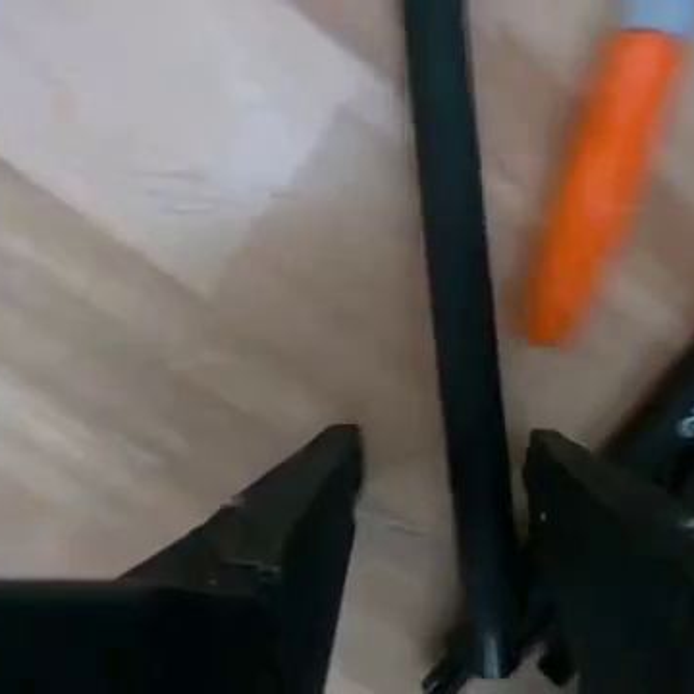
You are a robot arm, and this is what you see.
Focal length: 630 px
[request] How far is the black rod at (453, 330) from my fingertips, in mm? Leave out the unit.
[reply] 23
